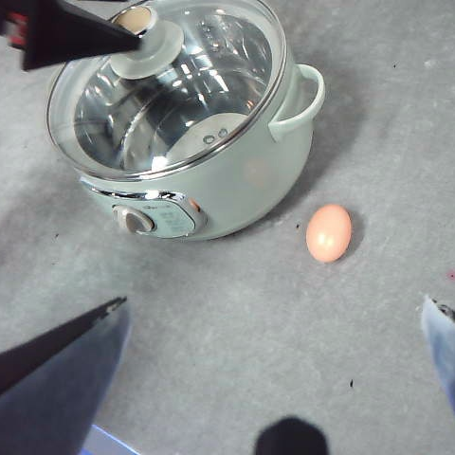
Q1. Counting sideways only, which of the egg at (330, 227) or the lid sits farther from the right side of the frame?
A) the lid
B) the egg
A1. A) the lid

Q2. When the wrist drifts left in the image from above the egg at (330, 227), is it going away from or toward the knob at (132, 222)?
A) toward
B) away from
A2. A) toward

Q3. To push the lid off the nearer of the photo's left and right edges, which side of it do I poke, left or right?
A) right
B) left
A3. A) right

Q4. If fog creeps into the image from the top edge, which of the lid or the egg at (330, 227) is swallowed first?
A) the lid
B) the egg
A4. A) the lid

Q5. With a gradient filter shading the lower part of the frame, which of the lid or the knob receives heavier shading?
A) the knob
B) the lid
A5. A) the knob

